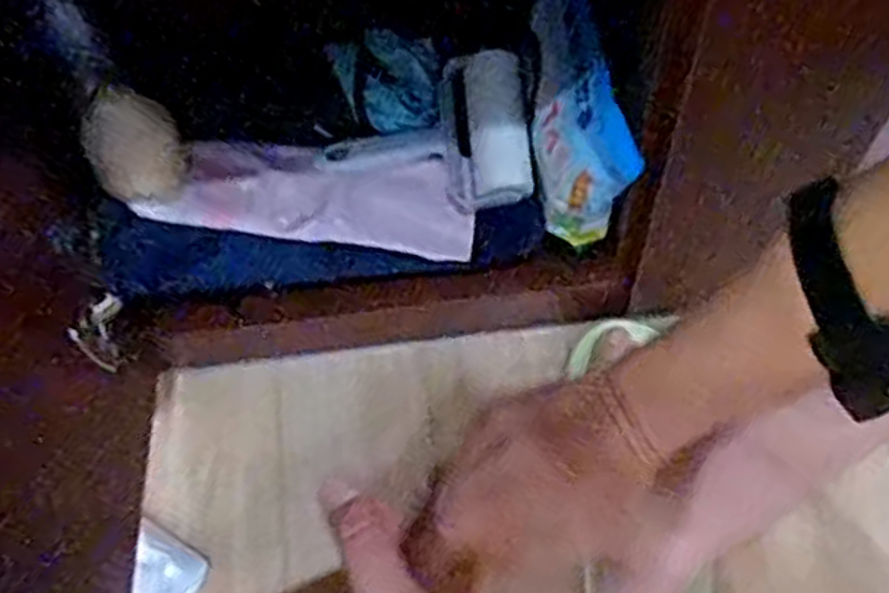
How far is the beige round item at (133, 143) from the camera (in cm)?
65.6
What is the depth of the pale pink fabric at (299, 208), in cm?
69.1
